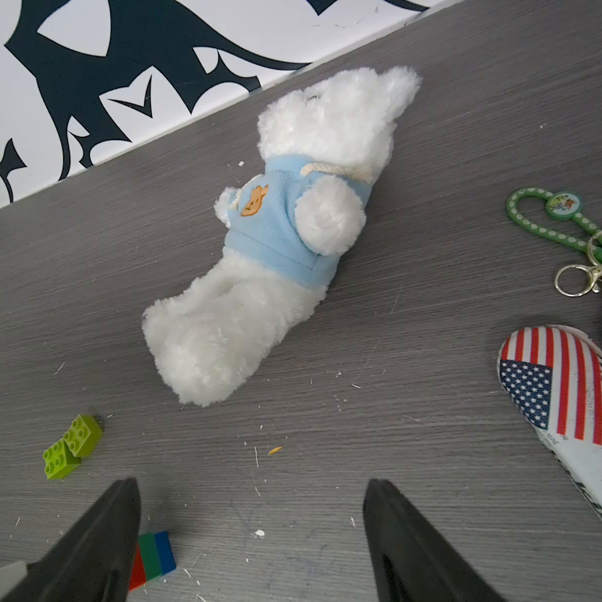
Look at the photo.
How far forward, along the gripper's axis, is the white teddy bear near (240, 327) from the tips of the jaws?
Only counting the approach direction, the white teddy bear near (240, 327) is forward of the fingertip plane by 143 millimetres.

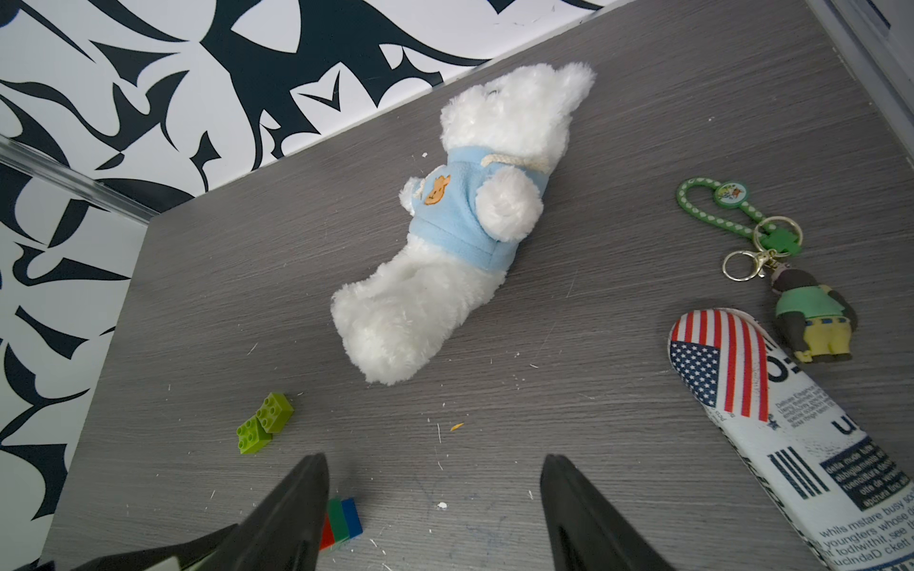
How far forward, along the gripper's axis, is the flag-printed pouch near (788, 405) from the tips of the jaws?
Only counting the approach direction, the flag-printed pouch near (788, 405) is forward of the fingertip plane by 86 millimetres.

